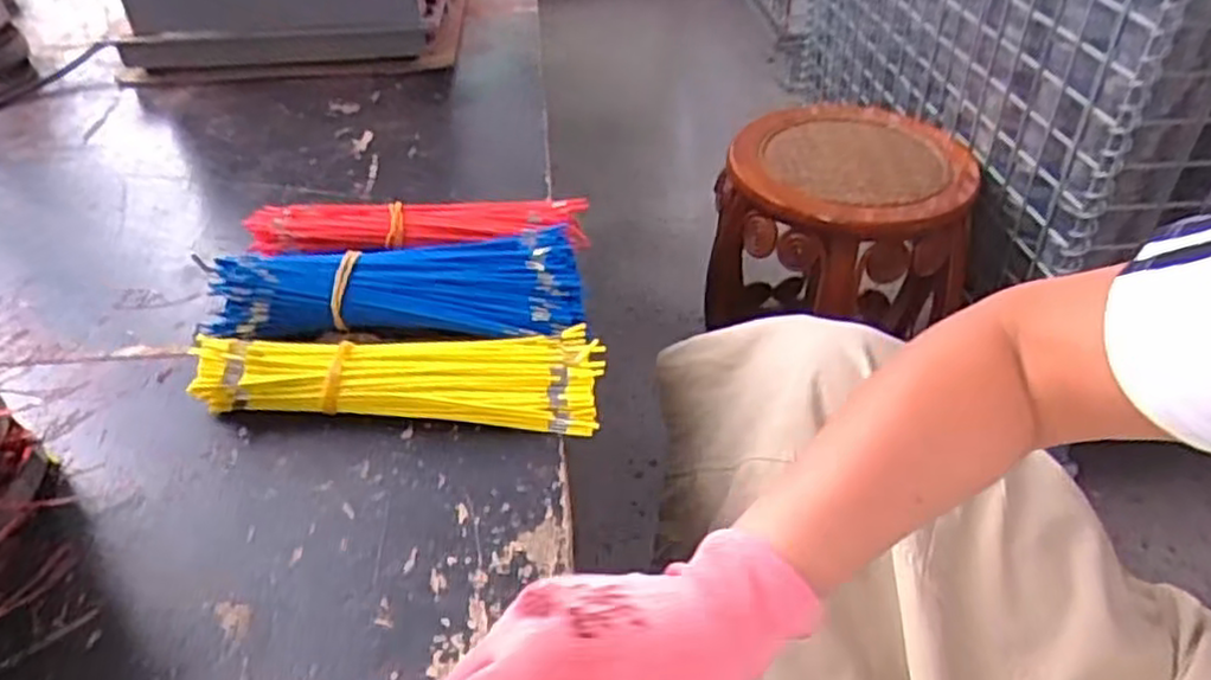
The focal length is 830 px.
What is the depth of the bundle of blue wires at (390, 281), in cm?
55.8
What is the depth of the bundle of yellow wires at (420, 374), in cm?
50.9
